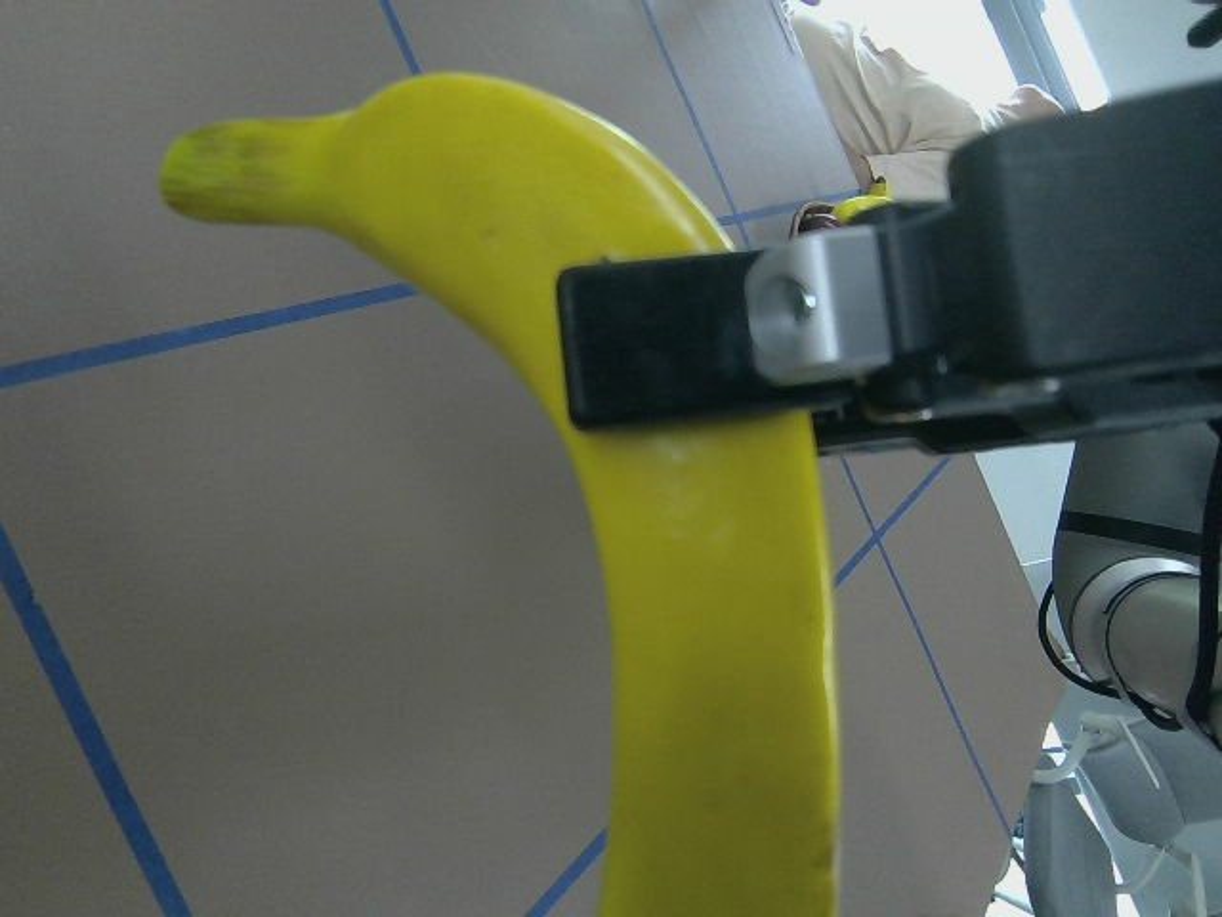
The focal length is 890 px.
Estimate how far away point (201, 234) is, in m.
0.514
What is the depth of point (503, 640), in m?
0.591
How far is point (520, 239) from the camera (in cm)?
14.2
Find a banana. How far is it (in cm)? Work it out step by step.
Pixel: (482, 186)
Edge pixels: (372, 99), (835, 855)
Apparent size = sqrt((835 - 372)^2 + (855 - 99)^2) = 887 px
Real size: about 14.7 cm
Depth = focal length * real size / apparent size = 890 * 14.7 / 887 = 14.7 cm
